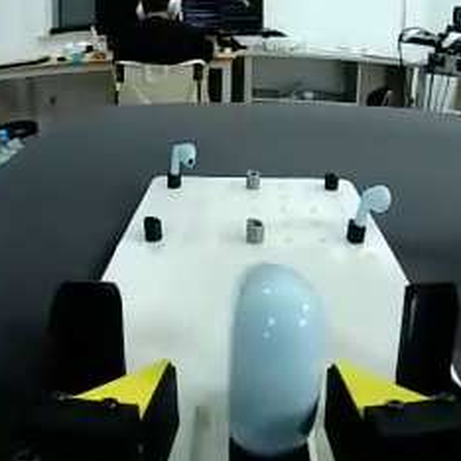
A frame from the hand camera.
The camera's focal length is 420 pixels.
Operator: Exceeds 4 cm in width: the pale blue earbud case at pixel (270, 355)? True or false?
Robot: False.
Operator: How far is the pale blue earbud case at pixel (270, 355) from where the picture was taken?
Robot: 9.0 cm.
